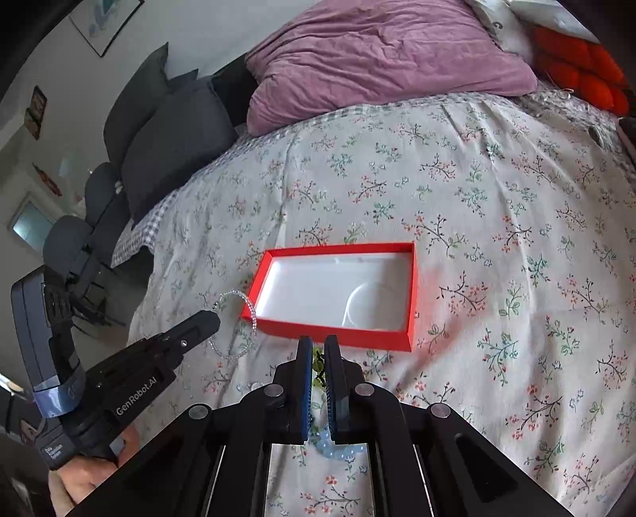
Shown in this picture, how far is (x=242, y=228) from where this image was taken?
438 mm

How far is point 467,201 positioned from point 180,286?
55.9cm

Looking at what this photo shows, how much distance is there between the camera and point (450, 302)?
23.1 cm

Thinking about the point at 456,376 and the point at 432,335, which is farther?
the point at 432,335

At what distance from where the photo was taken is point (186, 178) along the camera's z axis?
0.777 meters

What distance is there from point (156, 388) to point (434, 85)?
68.3 cm

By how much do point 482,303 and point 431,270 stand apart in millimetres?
71

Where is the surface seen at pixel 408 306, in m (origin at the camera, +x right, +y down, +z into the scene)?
(0.075, 0.022, 0.195)

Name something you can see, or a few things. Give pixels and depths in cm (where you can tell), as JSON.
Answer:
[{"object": "box", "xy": [338, 249], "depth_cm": 26.3}, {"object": "green beaded strand", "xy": [318, 364]}]

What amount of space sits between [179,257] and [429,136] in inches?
23.65

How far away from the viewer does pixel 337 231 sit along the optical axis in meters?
0.336

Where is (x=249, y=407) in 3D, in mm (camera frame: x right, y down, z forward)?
(-23, 41, 70)

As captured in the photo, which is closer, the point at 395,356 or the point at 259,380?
the point at 395,356

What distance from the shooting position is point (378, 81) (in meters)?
0.426

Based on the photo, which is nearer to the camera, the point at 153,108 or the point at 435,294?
the point at 435,294

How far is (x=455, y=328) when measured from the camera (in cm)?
21.3

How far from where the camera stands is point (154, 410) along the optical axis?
1.033 ft

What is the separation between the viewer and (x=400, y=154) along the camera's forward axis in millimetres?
337
